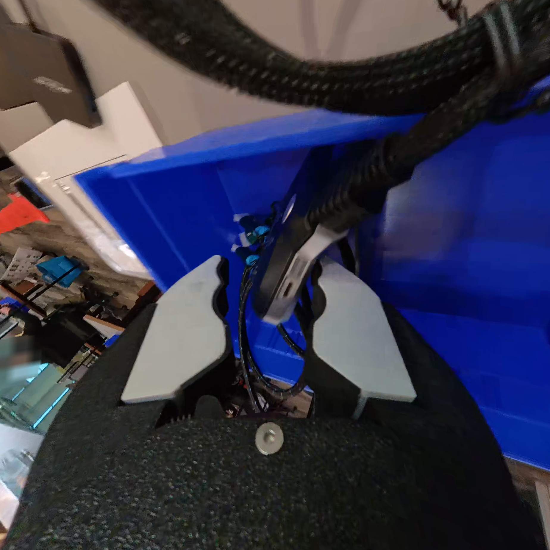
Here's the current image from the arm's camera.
* **the surface at (x=529, y=227) camera range (millimetres):** 152
* **sensor-to-surface at (x=157, y=183) distance (millimetres):** 165
* **depth of the surface at (x=331, y=141) (millimetres):** 69
* **nearest pick (the surface at (x=134, y=287), the surface at (x=363, y=315)):** surface at (x=363, y=315)
* **real distance the surface at (x=39, y=106) to the surface at (x=363, y=315) (millimetres):** 362
* **viewer distance to the surface at (x=500, y=126) (millimetres):** 126
* **real distance the surface at (x=331, y=141) to the surface at (x=500, y=126) (millimetres):** 122
